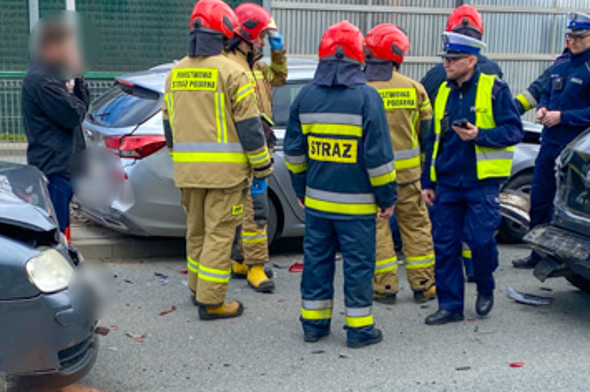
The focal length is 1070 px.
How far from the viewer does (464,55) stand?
7075 millimetres

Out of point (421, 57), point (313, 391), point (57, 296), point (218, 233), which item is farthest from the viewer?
point (421, 57)

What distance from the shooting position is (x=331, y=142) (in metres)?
6.47

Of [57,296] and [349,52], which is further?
[349,52]

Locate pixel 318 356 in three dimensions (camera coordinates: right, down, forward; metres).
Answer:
(0.14, 0.97, 6.38)

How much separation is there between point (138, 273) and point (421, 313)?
2.47 metres

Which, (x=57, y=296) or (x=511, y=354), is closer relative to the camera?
(x=57, y=296)

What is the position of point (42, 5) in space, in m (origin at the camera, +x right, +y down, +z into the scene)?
(-3.38, -2.53, 14.44)

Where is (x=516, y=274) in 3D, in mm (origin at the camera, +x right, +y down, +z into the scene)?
(1817, 654, 8802)

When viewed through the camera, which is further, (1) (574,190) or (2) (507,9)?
(2) (507,9)

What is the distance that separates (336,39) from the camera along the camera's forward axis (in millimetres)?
6466

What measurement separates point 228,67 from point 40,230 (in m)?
2.47

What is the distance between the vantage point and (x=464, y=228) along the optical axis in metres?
7.27

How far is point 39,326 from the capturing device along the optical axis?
4711mm

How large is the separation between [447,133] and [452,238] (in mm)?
702

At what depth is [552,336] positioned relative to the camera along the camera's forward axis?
6930mm

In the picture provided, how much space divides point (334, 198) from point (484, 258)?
4.36ft

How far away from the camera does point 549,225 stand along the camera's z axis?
745 cm

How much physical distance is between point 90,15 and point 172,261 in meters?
6.48

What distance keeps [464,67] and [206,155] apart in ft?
5.85

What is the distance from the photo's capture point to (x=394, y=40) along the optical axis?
7.53 metres

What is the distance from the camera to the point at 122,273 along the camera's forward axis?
871cm

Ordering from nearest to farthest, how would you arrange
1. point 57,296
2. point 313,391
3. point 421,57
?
point 57,296, point 313,391, point 421,57
